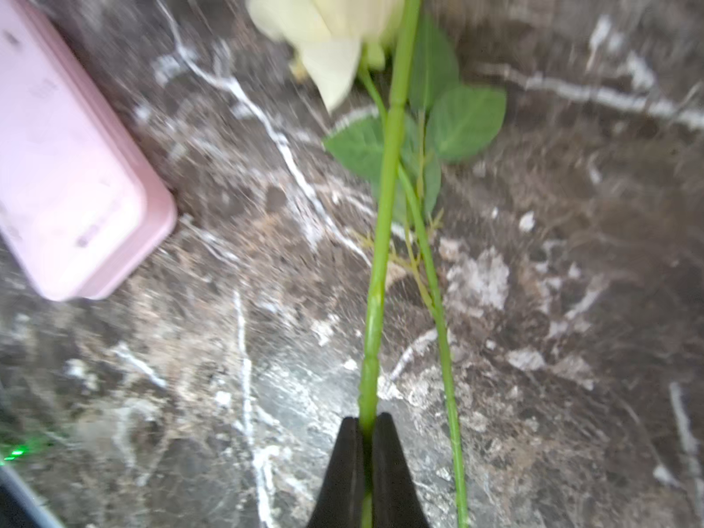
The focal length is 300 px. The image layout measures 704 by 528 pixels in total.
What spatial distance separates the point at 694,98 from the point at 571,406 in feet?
0.535

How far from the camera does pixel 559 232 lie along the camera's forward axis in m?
0.157

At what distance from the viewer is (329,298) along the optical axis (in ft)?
0.580

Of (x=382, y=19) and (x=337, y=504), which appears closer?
(x=337, y=504)

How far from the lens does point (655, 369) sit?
0.475ft

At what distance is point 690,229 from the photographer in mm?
146

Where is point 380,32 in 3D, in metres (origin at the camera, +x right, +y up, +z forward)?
(0.015, 0.109, 0.150)

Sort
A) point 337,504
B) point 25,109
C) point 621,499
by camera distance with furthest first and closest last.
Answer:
point 25,109 > point 621,499 > point 337,504

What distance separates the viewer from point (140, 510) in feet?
0.624

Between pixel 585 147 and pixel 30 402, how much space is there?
383mm

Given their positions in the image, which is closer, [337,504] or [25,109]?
[337,504]

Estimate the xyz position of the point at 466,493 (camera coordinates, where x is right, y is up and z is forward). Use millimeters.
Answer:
(62, -115, 157)

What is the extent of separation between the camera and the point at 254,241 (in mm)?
188

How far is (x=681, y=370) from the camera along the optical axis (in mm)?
143

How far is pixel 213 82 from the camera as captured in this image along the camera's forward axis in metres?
0.200

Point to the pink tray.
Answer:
(45, 151)

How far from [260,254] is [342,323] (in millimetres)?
65

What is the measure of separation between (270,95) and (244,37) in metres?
0.044
